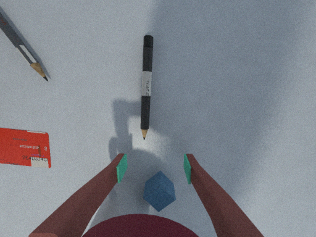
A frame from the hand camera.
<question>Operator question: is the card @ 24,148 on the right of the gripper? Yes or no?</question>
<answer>No</answer>
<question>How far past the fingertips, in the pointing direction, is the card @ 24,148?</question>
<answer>0.8 centimetres</answer>
